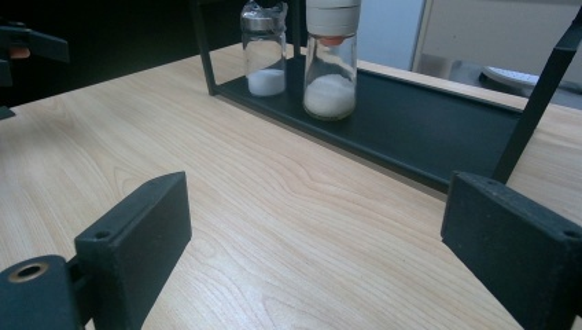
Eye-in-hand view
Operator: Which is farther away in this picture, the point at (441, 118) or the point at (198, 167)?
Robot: the point at (441, 118)
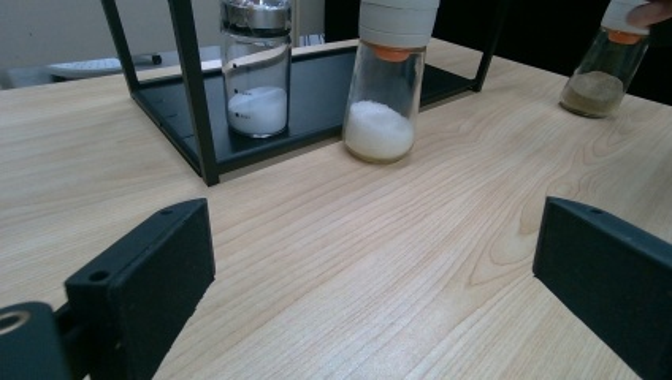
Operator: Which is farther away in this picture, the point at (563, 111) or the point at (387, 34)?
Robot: the point at (563, 111)
